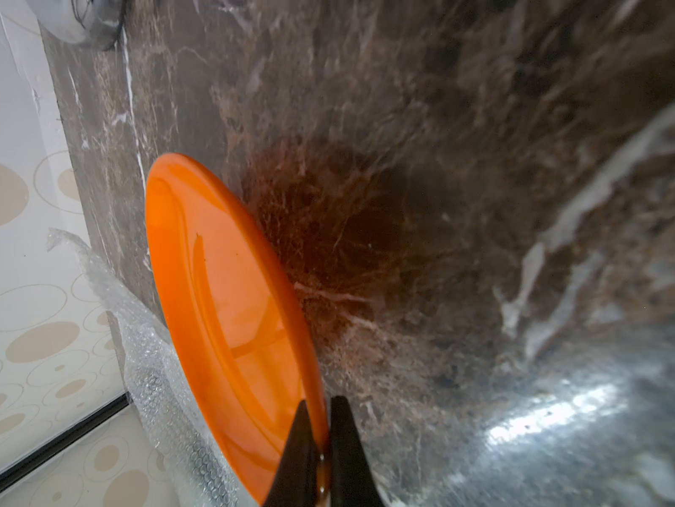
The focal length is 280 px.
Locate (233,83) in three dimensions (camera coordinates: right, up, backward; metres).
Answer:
(-0.045, 0.068, -0.118)

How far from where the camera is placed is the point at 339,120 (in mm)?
95

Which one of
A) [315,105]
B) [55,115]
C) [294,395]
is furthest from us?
[55,115]

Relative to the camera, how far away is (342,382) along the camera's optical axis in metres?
0.143

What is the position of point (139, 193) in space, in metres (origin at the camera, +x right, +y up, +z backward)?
(-0.162, 0.046, -0.223)

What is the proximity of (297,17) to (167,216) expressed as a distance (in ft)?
0.363

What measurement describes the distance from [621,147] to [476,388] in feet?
0.243

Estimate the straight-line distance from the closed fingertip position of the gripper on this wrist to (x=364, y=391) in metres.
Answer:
0.045

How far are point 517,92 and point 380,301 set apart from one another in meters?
0.072

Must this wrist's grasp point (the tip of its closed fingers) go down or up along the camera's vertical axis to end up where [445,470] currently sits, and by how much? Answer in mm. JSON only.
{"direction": "down", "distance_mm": 34}

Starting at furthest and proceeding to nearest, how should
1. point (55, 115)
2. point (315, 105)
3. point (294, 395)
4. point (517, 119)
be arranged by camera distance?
point (55, 115) → point (294, 395) → point (315, 105) → point (517, 119)

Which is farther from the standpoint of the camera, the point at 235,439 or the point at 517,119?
the point at 235,439

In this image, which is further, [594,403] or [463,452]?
[463,452]

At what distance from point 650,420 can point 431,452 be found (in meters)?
0.073

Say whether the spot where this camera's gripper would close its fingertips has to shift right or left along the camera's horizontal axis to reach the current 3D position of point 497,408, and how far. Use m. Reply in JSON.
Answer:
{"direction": "right", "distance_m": 0.057}

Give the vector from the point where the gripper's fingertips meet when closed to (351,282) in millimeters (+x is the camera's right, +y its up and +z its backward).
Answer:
(10, 39, -20)

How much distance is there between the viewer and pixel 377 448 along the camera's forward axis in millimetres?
144

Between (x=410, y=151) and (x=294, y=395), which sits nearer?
(x=410, y=151)

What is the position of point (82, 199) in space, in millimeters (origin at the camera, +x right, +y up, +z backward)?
(-332, 65, -349)

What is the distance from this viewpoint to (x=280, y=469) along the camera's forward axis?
6.4 cm

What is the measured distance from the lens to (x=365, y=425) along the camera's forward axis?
144 millimetres

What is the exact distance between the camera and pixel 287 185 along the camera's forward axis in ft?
0.392

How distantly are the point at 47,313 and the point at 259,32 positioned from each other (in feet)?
2.119

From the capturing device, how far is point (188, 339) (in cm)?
17.3

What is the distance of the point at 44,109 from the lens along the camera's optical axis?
305mm

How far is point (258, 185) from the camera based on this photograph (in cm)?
13.0

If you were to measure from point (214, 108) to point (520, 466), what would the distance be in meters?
0.180
